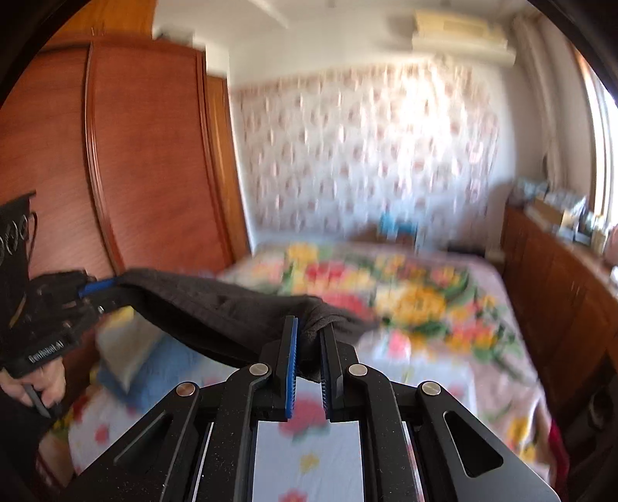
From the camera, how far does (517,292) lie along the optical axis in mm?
1287

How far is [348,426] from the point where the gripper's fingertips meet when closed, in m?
0.304

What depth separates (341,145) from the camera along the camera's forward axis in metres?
1.777

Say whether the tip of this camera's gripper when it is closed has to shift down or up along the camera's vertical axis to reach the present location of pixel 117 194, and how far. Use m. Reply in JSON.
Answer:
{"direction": "up", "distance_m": 0.318}

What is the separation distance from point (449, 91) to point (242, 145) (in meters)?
1.827

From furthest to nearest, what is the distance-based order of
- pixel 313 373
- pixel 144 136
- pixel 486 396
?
pixel 144 136, pixel 486 396, pixel 313 373

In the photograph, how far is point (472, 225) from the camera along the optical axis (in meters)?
1.657

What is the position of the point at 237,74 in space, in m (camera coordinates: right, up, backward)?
(-0.643, 1.803, -1.718)

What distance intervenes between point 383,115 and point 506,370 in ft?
5.940

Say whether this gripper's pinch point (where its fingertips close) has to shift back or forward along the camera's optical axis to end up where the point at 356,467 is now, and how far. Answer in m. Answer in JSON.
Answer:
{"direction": "forward", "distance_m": 0.137}

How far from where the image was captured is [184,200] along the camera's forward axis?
1.078 meters

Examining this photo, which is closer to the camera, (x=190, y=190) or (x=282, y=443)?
(x=282, y=443)

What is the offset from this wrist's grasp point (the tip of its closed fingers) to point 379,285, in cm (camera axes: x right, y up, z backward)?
(38.7, -5.6, -117.2)

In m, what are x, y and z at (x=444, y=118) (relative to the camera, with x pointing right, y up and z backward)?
(1.036, 1.131, -1.406)

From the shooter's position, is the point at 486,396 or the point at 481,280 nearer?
the point at 486,396

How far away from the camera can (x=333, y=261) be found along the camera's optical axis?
1.601m

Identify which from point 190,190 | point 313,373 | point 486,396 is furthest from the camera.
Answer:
point 190,190

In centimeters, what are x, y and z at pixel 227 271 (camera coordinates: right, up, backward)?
(-48.7, -1.8, -147.5)

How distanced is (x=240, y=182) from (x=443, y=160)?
1.777m

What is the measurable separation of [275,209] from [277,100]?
0.994 meters

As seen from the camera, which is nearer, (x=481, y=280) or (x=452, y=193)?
(x=481, y=280)

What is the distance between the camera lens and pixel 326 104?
65.34 inches

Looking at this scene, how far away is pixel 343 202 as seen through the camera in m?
1.976

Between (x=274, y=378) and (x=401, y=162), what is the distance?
6.452 feet

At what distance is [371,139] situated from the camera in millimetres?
1687

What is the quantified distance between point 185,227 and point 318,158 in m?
1.247

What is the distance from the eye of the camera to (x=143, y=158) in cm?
79.9
